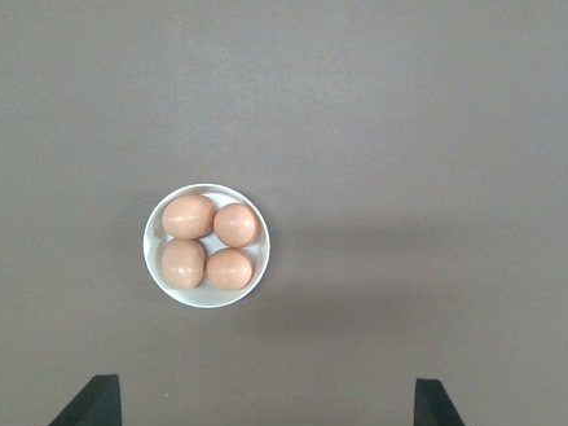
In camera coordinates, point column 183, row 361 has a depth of 0.538m.
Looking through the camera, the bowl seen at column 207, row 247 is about 0.501m away.
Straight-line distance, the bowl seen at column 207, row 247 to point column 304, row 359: 0.159m.
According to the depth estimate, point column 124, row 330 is 0.536m from the camera.
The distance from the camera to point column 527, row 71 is 0.489m.
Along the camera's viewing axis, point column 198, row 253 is 0.483m out.
